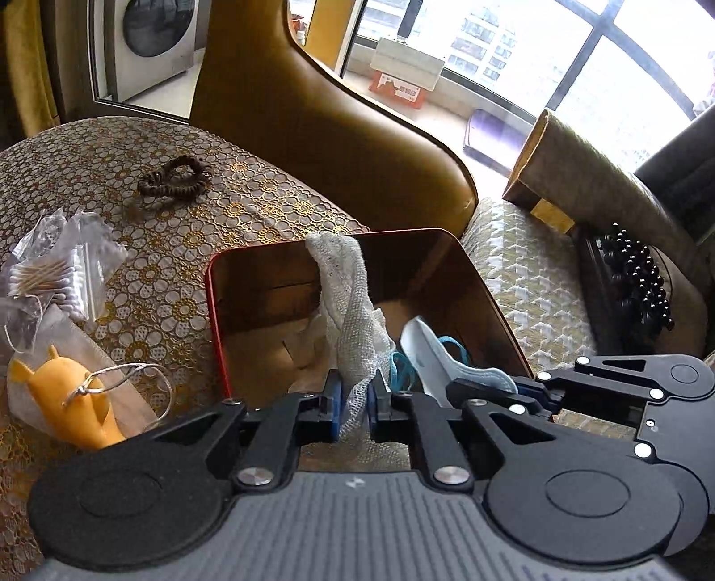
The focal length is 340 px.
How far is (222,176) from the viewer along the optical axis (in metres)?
0.296

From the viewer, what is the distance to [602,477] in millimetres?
44

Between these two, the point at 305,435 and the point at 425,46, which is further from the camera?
the point at 425,46

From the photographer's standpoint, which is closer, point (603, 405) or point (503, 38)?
point (603, 405)

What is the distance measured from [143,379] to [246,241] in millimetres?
137

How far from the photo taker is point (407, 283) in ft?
0.887

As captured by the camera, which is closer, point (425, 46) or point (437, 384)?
point (437, 384)

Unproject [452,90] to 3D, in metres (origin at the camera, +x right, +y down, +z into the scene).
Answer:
(0.622, -1.315, 1.766)

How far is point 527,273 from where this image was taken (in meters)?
0.423

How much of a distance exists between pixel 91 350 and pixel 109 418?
52mm

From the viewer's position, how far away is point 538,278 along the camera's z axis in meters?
0.423

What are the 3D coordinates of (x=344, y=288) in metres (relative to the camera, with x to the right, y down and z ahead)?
(-0.004, -0.004, 0.151)

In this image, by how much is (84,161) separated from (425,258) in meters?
0.382

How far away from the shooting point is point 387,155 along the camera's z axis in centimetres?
51.9

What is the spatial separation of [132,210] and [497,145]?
1.968 metres

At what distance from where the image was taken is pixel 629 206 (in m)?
0.442

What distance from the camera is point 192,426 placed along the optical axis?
74mm

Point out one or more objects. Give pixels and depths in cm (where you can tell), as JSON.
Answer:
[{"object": "yellow toy", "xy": [76, 402], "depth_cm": 12.5}, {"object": "mask", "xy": [429, 353], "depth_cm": 16.6}, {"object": "white gauze cloth", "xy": [353, 313], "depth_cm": 14.7}, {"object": "patterned seat cushion", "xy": [527, 286], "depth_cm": 40.8}, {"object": "brown hair tie", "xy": [174, 181]}, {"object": "red tin box", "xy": [213, 291]}]
